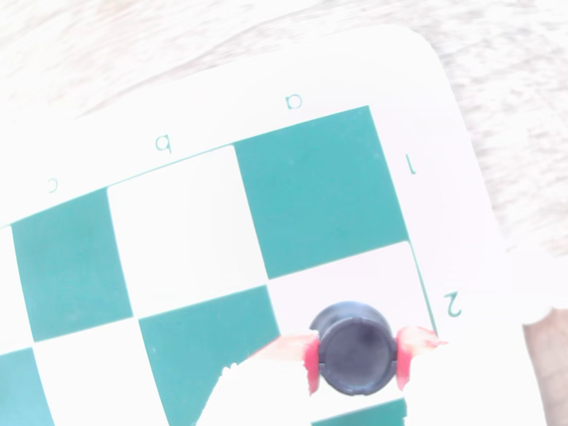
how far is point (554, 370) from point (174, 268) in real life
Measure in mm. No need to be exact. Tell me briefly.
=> About 105 mm, straight-line.
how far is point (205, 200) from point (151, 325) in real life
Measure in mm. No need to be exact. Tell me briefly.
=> About 36 mm, straight-line.
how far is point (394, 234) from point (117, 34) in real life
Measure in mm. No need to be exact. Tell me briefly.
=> About 103 mm, straight-line.
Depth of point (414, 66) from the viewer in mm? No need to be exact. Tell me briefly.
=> It's roughly 144 mm from the lens.
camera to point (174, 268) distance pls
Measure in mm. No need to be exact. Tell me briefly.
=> 142 mm, roughly.
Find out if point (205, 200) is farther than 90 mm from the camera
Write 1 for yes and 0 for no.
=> 1
